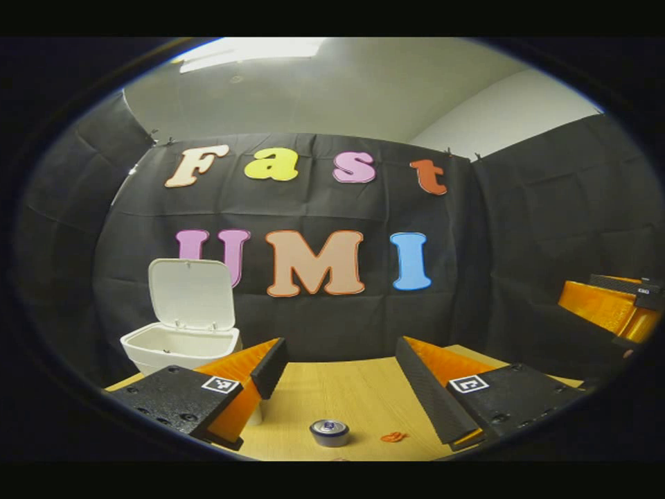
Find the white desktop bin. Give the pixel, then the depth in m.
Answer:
(179, 344), 0.349 m

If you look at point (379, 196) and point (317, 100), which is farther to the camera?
point (317, 100)

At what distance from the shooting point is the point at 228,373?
0.084 meters

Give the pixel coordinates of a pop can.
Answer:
[329,431]

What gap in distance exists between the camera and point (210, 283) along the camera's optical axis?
39.0cm

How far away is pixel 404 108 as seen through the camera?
5.538 ft

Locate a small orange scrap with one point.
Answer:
[394,437]

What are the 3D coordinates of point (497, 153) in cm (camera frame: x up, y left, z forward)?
(56.0, -82.5, 76.5)

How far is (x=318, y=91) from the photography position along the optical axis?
1536 millimetres

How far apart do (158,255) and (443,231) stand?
1198 mm

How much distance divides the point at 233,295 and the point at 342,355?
47.9 cm

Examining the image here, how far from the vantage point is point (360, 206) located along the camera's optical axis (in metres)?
0.838

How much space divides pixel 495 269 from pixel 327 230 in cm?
77.4

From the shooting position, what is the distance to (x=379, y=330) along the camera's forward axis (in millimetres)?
769

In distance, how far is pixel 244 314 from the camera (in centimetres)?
71.5

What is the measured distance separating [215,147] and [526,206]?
4.802 feet

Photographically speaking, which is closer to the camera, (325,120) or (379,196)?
(379,196)

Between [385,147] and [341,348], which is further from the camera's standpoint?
[385,147]

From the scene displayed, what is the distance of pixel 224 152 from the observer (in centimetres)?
83.7

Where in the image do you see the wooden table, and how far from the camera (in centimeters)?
(345, 394), 49.6 centimeters

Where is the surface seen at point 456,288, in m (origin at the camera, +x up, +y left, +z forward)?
(-0.185, -0.512, 0.790)
